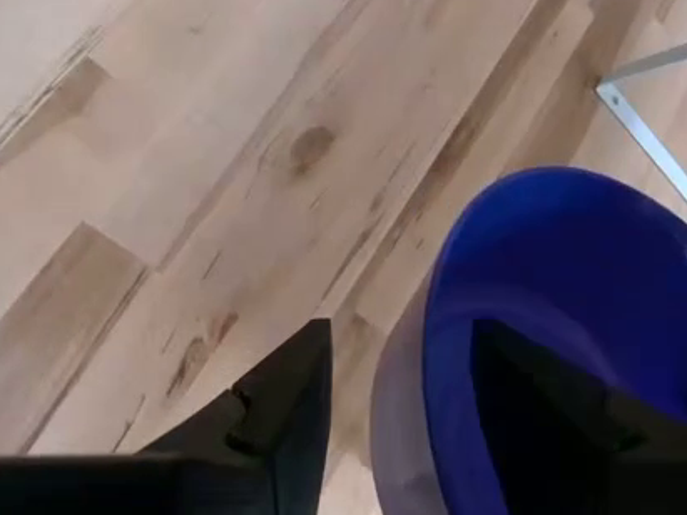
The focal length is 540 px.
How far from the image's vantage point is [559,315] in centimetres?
15.6

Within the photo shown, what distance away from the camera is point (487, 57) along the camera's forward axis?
0.349 metres

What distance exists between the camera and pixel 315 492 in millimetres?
86

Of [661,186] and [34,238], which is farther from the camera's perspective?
[661,186]

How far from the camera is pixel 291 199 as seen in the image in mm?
297

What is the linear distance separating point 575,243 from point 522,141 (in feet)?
0.776

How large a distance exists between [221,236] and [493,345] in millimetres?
212

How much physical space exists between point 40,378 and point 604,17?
0.432 m

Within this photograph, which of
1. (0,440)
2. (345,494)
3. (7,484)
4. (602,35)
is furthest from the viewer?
(602,35)

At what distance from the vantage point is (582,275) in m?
0.151

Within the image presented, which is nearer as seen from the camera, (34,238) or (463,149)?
(34,238)

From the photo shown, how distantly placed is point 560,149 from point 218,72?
240 millimetres

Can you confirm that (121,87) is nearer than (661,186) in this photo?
Yes

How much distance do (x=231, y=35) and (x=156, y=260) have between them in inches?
4.83

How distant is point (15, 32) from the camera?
9.53 inches

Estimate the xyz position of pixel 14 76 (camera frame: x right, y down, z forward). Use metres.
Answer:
(-0.147, -0.081, 0.243)

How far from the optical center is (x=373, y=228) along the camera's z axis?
0.317m

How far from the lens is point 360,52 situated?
0.312m

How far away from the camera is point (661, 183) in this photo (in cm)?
41.7

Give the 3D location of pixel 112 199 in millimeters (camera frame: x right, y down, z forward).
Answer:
(-110, -28, 260)

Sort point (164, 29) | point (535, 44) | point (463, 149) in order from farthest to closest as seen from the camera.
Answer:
1. point (535, 44)
2. point (463, 149)
3. point (164, 29)

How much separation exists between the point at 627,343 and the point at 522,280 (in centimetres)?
3.9

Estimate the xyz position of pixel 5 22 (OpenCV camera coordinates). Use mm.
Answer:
(-150, -105, 241)
